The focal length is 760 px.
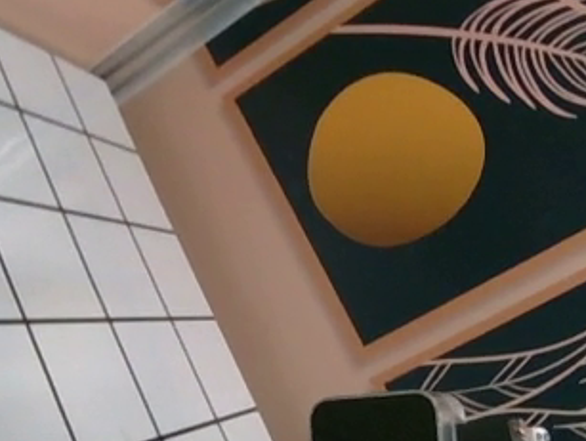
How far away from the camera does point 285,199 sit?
815mm

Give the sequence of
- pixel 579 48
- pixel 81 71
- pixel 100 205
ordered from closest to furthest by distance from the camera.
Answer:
pixel 100 205 < pixel 579 48 < pixel 81 71

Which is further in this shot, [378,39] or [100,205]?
[378,39]

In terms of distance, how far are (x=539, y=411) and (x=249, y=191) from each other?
367 millimetres

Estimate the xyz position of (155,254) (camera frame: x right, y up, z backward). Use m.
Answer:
(-0.132, -0.033, -0.716)

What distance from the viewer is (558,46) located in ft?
2.428

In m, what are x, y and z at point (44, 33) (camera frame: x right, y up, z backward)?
(-0.249, 0.188, -0.754)

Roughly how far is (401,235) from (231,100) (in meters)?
0.245

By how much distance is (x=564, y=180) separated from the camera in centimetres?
72.4

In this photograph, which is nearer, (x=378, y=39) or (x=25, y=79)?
(x=25, y=79)

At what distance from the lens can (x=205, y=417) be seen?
0.630m

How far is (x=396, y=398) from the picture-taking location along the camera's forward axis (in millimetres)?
220

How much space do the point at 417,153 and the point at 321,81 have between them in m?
0.131

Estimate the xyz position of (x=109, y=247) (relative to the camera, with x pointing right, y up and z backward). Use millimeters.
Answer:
(-158, -23, -641)

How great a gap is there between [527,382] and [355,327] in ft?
0.562

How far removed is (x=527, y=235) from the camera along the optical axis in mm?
729

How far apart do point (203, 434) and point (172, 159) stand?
1.136ft

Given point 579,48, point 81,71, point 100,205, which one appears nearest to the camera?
point 100,205

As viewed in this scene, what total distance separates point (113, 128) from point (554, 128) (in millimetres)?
437

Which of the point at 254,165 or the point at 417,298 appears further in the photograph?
the point at 254,165

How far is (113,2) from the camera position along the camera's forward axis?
795 millimetres

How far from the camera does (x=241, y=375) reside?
753 mm

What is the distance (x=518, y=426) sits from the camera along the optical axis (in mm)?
218
